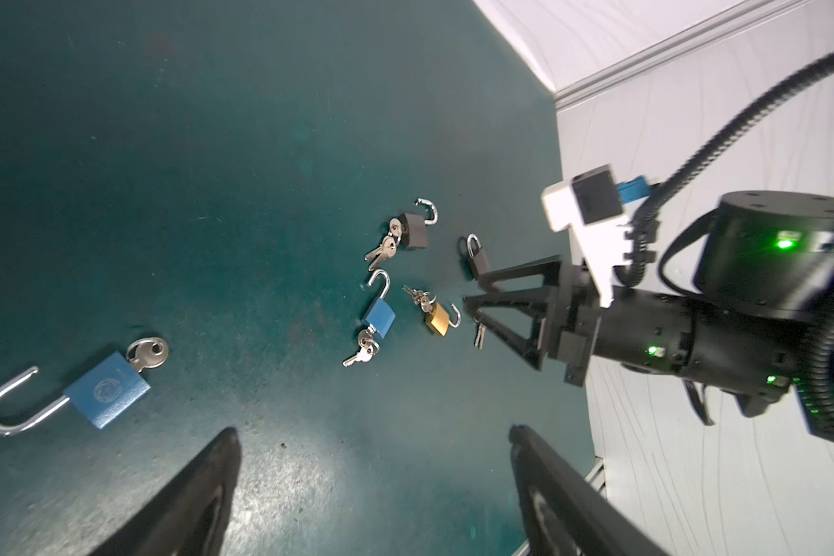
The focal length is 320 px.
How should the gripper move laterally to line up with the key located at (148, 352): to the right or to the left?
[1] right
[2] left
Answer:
2
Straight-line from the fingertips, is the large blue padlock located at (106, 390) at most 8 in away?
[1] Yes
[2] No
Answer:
1
